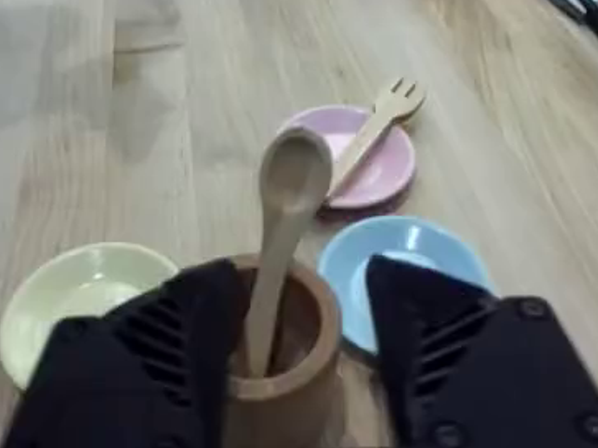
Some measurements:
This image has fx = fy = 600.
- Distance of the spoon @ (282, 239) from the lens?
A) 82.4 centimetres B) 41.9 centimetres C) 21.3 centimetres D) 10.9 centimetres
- C
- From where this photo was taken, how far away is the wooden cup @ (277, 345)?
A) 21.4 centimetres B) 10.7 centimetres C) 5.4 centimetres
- A
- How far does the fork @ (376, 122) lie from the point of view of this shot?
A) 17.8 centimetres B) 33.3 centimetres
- B
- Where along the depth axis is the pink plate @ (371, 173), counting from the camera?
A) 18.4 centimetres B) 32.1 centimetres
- B
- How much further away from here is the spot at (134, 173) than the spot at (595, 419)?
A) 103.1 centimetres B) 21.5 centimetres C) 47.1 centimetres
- B
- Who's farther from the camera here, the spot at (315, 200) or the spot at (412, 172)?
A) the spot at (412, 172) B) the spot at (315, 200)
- A
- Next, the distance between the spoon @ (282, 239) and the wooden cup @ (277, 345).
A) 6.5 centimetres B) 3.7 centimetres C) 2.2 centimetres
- B
